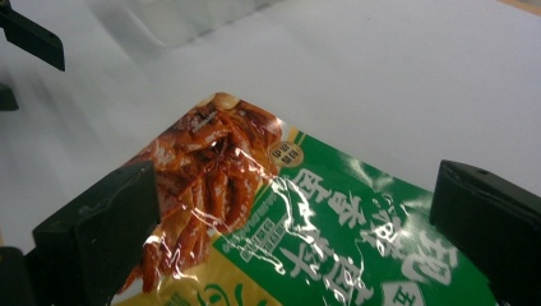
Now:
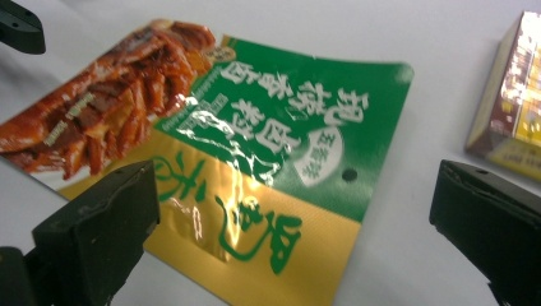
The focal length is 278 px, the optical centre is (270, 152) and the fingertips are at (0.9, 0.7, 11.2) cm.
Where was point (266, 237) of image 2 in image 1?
out of view
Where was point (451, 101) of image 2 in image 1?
out of view
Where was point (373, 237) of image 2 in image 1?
out of view
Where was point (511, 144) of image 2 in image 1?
out of view
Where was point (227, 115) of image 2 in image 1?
[293, 243]
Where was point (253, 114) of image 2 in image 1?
[321, 246]
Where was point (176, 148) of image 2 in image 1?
[236, 278]
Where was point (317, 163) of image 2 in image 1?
out of view
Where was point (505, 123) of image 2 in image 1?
out of view
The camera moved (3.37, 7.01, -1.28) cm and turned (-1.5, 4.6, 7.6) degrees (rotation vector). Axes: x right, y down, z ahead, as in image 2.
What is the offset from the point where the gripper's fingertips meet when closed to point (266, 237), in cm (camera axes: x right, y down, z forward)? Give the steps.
In image 1: out of view, so can't triangulate
Estimated depth: about 13.7 cm
Right of the camera = (x - centre x) * depth / focal length = (266 - 270) * 13.7 / 278 = -0.2 cm
Down from the camera = (y - centre y) * depth / focal length = (237 - 152) * 13.7 / 278 = 4.2 cm
Offset = (right, down, depth) - fingertips = (-0.2, 4.2, 13.7) - (0.9, 0.7, 11.2) = (-1.1, 3.5, 2.5) cm
Between the fingers? no
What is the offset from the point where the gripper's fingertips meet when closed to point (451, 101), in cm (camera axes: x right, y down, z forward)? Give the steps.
In image 1: out of view, so can't triangulate
Estimated depth: about 18.4 cm
Right of the camera = (x - centre x) * depth / focal length = (451 - 270) * 18.4 / 278 = 12.0 cm
Down from the camera = (y - centre y) * depth / focal length = (101 - 152) * 18.4 / 278 = -3.4 cm
Offset = (right, down, depth) - fingertips = (12.0, -3.4, 18.4) - (0.9, 0.7, 11.2) = (11.1, -4.1, 7.2) cm
Between the fingers? no
